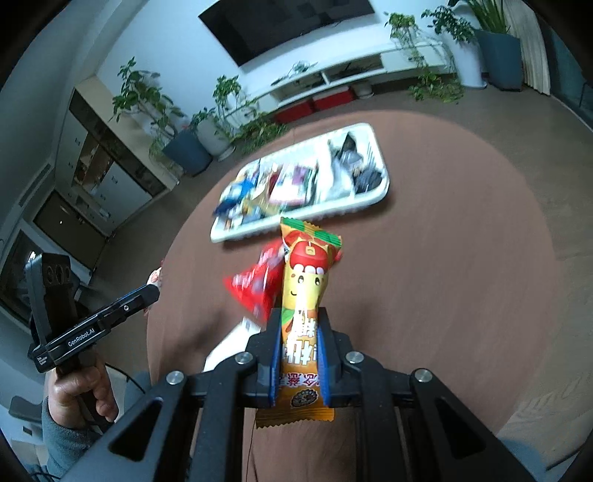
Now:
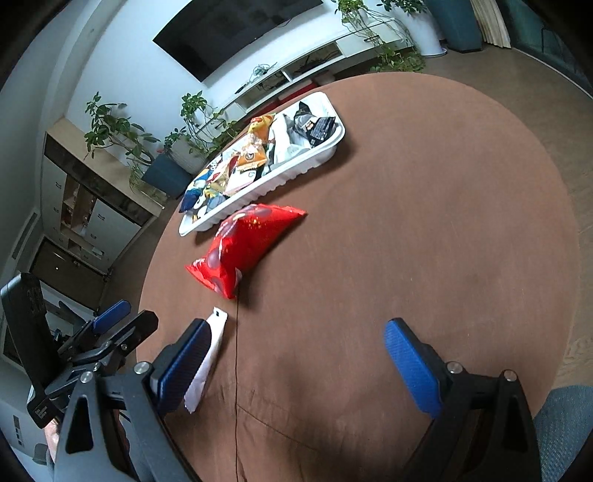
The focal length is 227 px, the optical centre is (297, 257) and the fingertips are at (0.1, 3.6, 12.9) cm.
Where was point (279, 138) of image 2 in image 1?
[323, 170]
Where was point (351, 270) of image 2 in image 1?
[370, 319]
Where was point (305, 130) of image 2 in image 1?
[351, 175]
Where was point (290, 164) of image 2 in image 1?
[332, 205]
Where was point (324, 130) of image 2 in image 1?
[369, 180]
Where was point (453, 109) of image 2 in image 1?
[486, 178]
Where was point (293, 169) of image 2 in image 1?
[333, 210]
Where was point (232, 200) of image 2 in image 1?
[270, 222]
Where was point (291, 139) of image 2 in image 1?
[334, 176]
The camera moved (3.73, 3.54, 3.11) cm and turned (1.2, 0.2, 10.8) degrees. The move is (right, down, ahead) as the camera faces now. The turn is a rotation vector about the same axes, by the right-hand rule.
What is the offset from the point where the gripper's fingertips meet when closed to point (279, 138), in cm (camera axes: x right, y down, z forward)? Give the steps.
Same point in image 1: (323, 170)
Lens distortion: too large to triangulate
Estimated depth ~ 26.3 cm
Right of the camera ~ -2.3 cm
Down from the camera ~ -15.3 cm
Offset = (right, down, depth) - fingertips = (-2.3, -15.3, 26.3) - (0.1, 3.6, 12.9) = (-2.4, -18.9, 13.4) cm
Between the fingers? no
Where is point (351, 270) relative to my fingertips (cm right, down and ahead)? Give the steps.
Same point in image 1: (370, 319)
Lens distortion: small
Corrected for the turn = (370, 319) rotated by (-1.2, -0.2, -10.8) degrees = (380, 309)
Parallax in y = 309 - 270 = 39 px
Pixels from centre = 309 - 257 = 52 px
Depth = (focal length * move down - pixels from centre * move ahead) / parallax = (227 * 3.54 - 52 * 3.11) / 39 = (803.58 - 161.72) / 39 = 641.86 / 39 = 16.5 cm
Right of the camera = (x - centre x) * depth / focal length = (351 - 297) * 16.5 / 227 = 3.9 cm
Down from the camera = (y - centre y) * depth / focal length = (270 - 257) * 16.5 / 227 = 0.9 cm
Offset = (right, down, depth) - fingertips = (3.9, 0.9, 16.5) - (0.1, 3.6, 12.9) = (3.8, -2.7, 3.6) cm
Between the fingers? no
